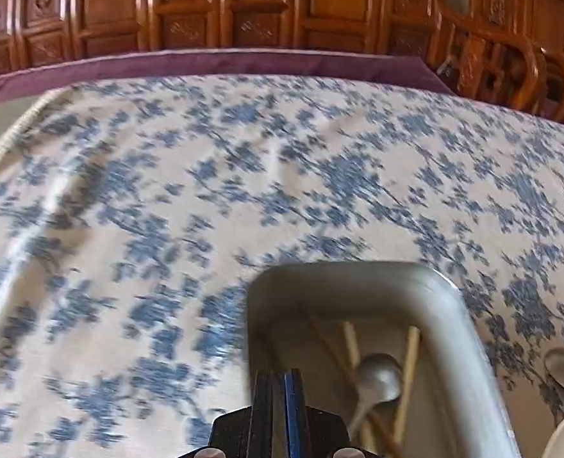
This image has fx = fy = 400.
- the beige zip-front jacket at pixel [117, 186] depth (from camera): Beige zip-front jacket not found.
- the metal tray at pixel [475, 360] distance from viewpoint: 18.0 centimeters.
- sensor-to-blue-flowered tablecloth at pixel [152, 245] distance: 29.5 centimeters.
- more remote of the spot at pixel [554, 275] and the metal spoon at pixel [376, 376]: The spot at pixel [554, 275].
